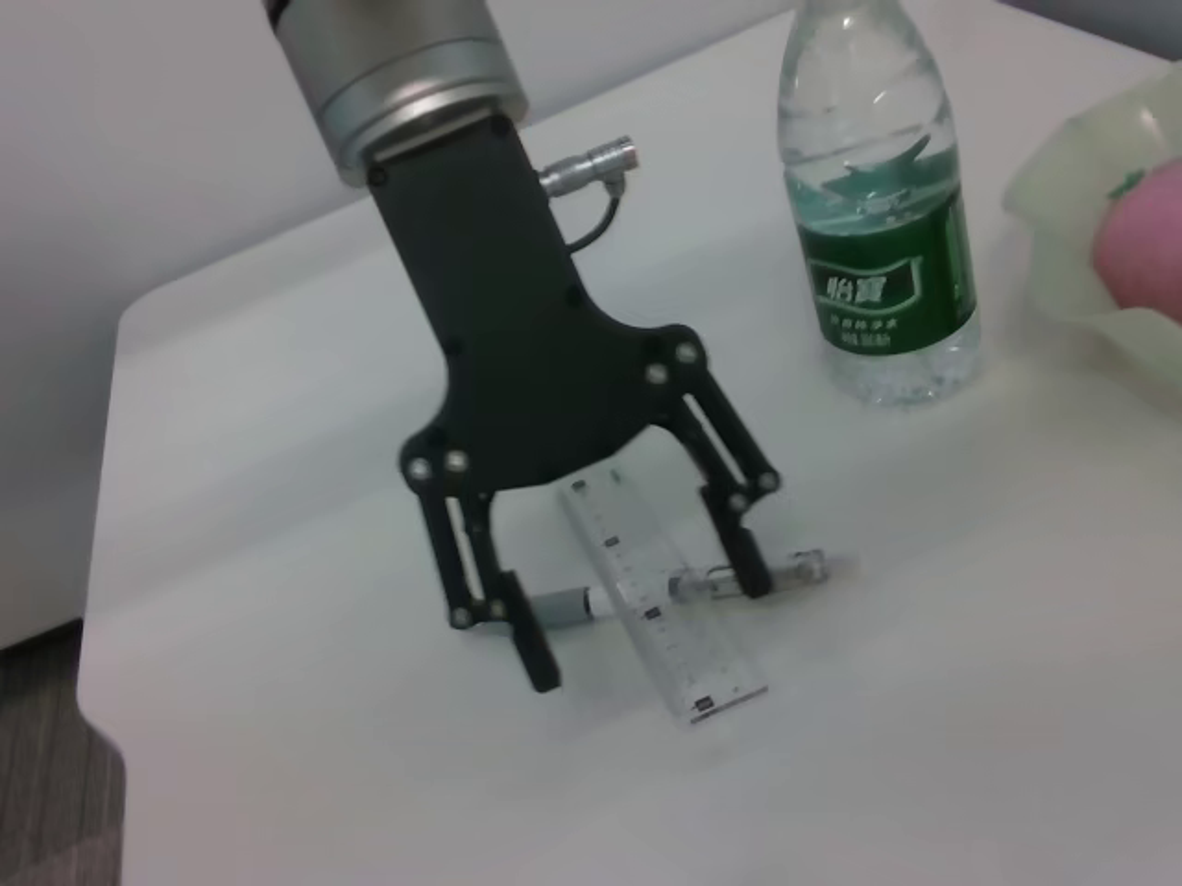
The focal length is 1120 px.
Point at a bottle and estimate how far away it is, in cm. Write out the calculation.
Position in the image: (880, 229)
Opposite edges: (791, 211), (962, 190)
Apparent span = √((962 - 791)² + (211 - 190)²) = 172 px
Physical span ≈ 5.8 cm
Depth = focal length × physical span / apparent span = 1120 × 5.8 / 172 = 37.8 cm
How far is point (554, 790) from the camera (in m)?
0.349
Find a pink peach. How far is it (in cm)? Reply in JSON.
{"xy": [1147, 250], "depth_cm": 39.6}
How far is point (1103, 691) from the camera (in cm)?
31.8
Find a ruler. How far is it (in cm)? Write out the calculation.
Position in the image: (663, 624)
Opposite edges: (617, 616), (691, 571)
Apparent span = √((691 - 617)² + (616 - 571)²) = 87 px
Physical span ≈ 3.1 cm
Depth = focal length × physical span / apparent span = 1120 × 3.1 / 87 = 39.9 cm
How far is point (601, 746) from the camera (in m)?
0.357
